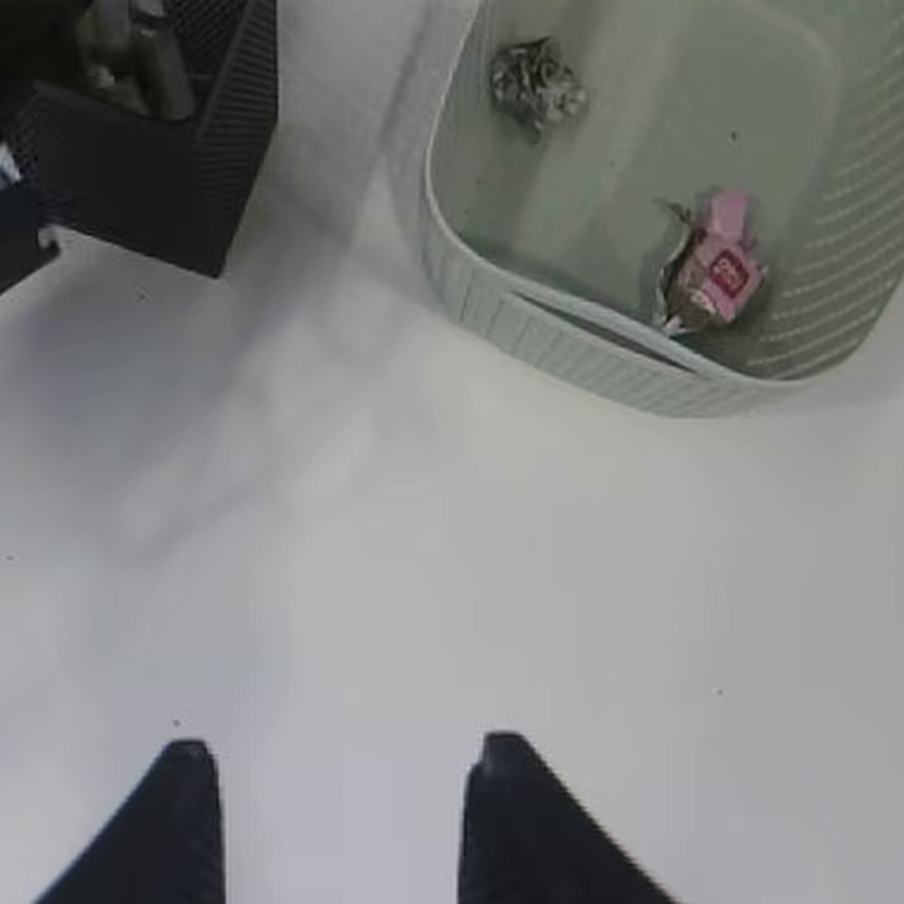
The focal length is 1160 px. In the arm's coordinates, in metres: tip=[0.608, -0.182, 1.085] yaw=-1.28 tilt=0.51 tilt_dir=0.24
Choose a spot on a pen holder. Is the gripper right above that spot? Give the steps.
Pen holder: pixel (160, 189)
Going straight down, the gripper lands at: (296, 665)
Gap right in the picture ≈ -0.044 m
Gap up in the picture ≈ 0.155 m
Picture right, in the arm's axes = (cos(yaw), sin(yaw)) = (cos(-1.28), sin(-1.28)) = (0.287, -0.958)
Picture up, in the arm's axes = (-sin(yaw), cos(yaw)) = (0.958, 0.287)
Move = gap right × picture right + gap up × picture up = -0.044 × (0.287, -0.958) + 0.155 × (0.958, 0.287) = (0.136, 0.087) m
Goal = tip + move = (0.608, -0.182) + (0.136, 0.087) = (0.744, -0.095) m
Distance to move = √(0.136² + 0.087²) = 0.161 m
Lined up (within 0.02 m)? 0.161 ≥ 0.02, so no
